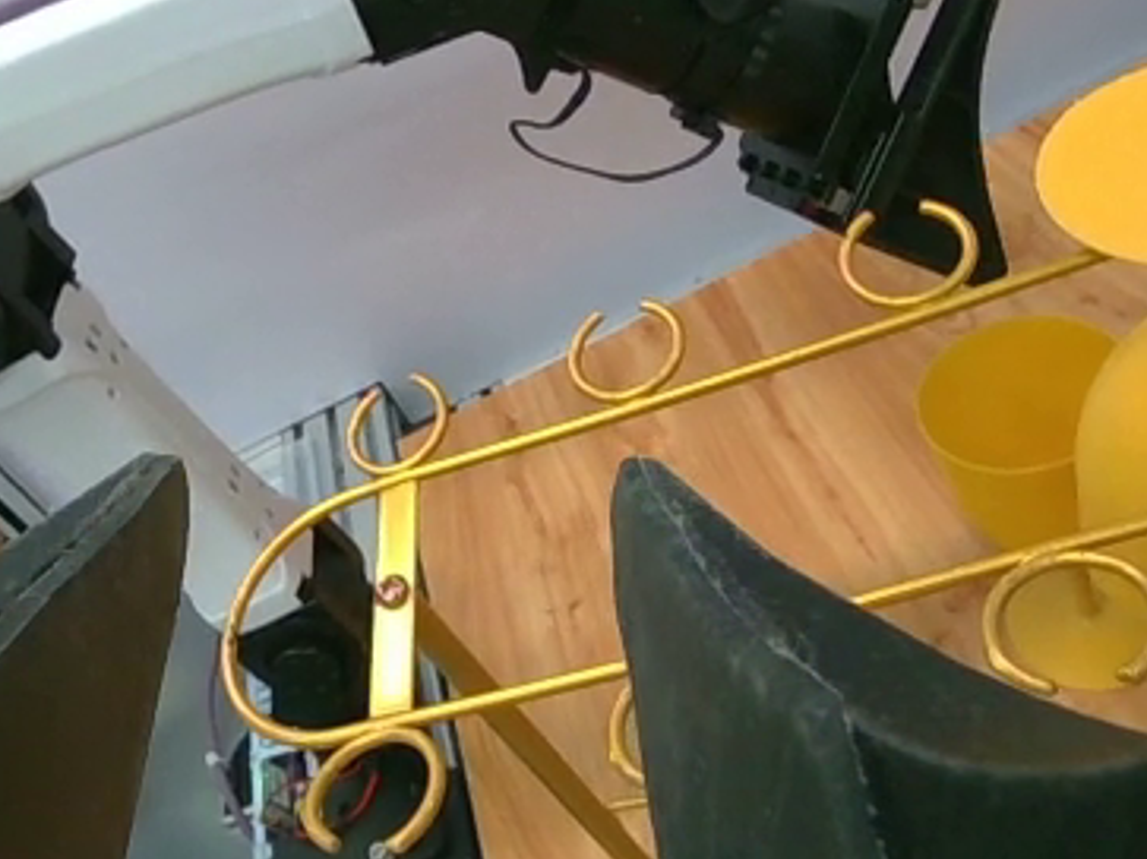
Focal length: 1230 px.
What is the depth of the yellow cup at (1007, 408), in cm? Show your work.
Physical size ≈ 8.9 cm
Edges: (983, 528), (1026, 318)
Apparent size = √((1026 − 983)² + (528 − 318)²) = 214 px
Distance = focal length × physical size / apparent size = 1230 × 8.9 / 214 = 51.2 cm
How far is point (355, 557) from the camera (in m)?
0.678
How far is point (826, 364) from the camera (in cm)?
77.5
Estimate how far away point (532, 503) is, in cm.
80.6
